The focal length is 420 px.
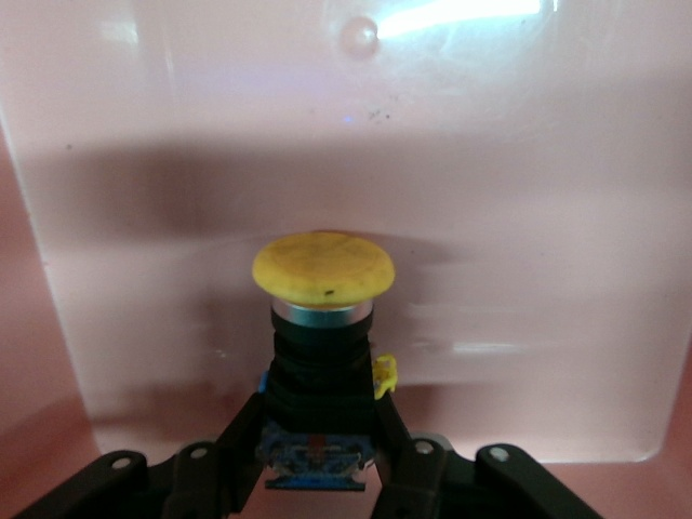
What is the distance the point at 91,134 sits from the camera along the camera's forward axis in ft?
0.416

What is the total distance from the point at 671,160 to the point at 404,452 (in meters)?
0.115

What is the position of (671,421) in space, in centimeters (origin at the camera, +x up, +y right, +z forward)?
(-5.7, 11.6, 14.9)

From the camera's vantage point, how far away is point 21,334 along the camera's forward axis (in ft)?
0.442

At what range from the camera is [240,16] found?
115 mm

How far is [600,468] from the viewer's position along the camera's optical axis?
158 mm

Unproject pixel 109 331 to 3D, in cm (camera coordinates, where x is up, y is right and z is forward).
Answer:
(-2.5, -8.6, 14.9)

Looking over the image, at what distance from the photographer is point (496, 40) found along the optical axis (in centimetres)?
11.5

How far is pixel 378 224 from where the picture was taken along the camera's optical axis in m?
0.133

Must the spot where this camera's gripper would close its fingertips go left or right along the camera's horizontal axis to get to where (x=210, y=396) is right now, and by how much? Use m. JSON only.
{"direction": "left", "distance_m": 0.041}

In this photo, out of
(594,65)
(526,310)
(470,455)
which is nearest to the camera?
(594,65)

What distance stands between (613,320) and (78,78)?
0.186 meters

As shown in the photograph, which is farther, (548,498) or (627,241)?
(627,241)

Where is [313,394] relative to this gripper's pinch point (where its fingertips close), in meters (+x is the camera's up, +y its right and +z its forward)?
(0.019, 0.000, -0.037)

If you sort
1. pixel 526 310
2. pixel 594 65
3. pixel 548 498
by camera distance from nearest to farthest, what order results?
pixel 548 498 → pixel 594 65 → pixel 526 310

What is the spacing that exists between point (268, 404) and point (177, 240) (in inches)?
2.39

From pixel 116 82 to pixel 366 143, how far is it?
76mm

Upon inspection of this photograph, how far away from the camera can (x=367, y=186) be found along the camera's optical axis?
0.129m

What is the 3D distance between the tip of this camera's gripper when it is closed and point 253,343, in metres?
0.041

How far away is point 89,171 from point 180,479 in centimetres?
9.6

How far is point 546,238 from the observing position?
0.132 meters

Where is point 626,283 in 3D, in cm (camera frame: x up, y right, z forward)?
(-0.7, 9.2, 13.6)

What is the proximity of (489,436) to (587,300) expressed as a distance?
6.3 centimetres

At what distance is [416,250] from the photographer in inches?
5.33

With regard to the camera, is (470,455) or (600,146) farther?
(470,455)

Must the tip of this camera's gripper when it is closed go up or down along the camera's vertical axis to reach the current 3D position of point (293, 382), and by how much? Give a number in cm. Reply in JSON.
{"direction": "up", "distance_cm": 2.2}
